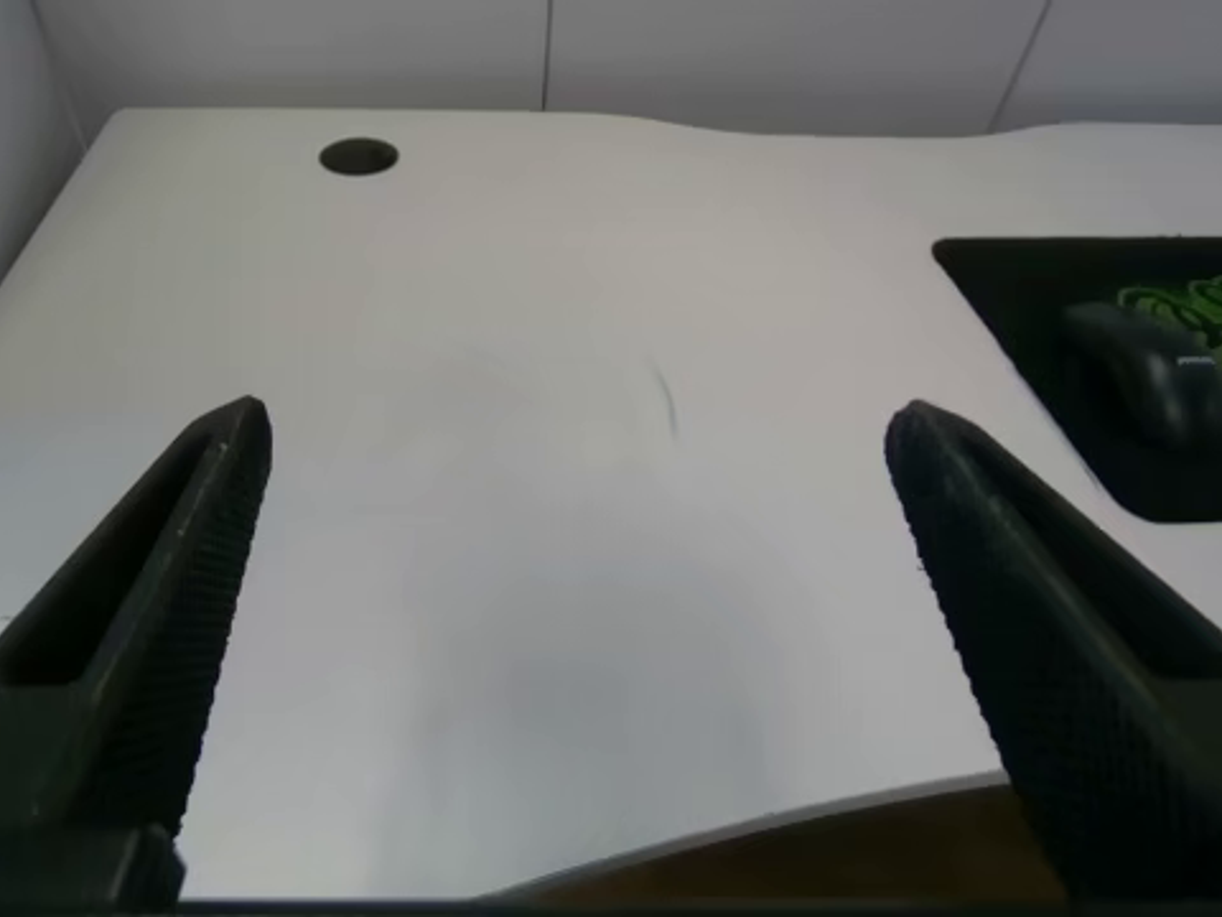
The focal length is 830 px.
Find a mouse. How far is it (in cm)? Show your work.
Pixel: (1159, 368)
Endpoints: (1108, 304), (1215, 447)
Span in the image = sqrt((1215 - 1108)**2 + (447 - 304)**2) = 179 px
Actual span ~ 9.6 cm
Depth = focal length * actual span / span in the image = 830 * 9.6 / 179 = 44.5 cm
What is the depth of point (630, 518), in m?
0.39
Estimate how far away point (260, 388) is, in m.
0.44
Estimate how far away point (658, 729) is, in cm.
31.3
